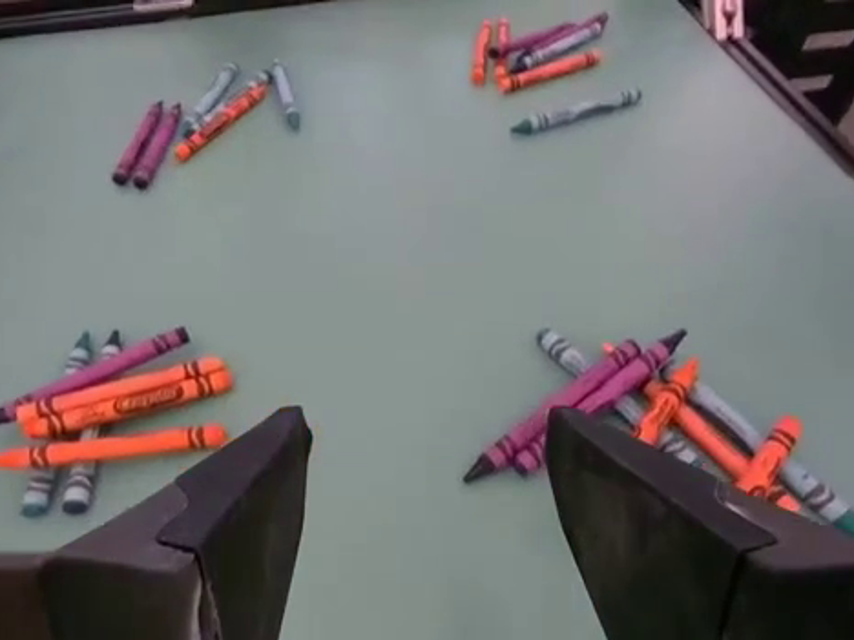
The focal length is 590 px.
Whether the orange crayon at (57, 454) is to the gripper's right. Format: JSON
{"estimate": false}
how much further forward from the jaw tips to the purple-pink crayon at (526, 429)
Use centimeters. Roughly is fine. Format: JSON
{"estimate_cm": 12}
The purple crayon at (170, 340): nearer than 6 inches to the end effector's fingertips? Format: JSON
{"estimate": false}
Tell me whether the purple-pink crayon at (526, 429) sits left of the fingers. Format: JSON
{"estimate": false}
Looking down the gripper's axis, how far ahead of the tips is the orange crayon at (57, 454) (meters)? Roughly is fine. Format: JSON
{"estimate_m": 0.11}
